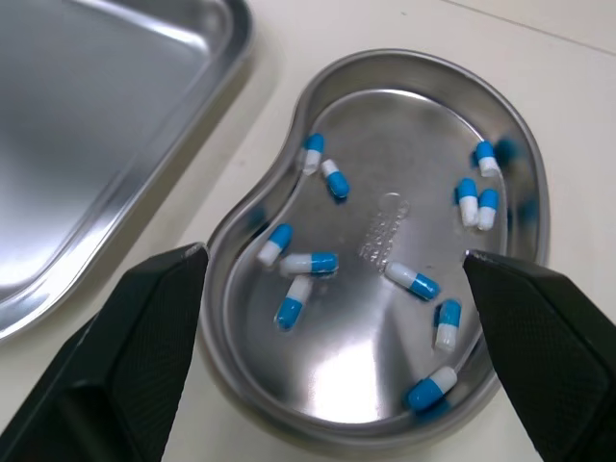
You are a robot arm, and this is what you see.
Need depth of the blue-white capsules located at x=310, y=263 from the camera. Measure in inches. Digits only. 6.1
Of the point at x=552, y=356 and the point at x=304, y=108, which sits deeper in the scene? point at x=304, y=108
Please verify whether the lens is less than 5 inches from the point at x=280, y=87. No.
Am I right that the point at x=316, y=208 is closer to the camera than the point at x=493, y=284, or not? No.
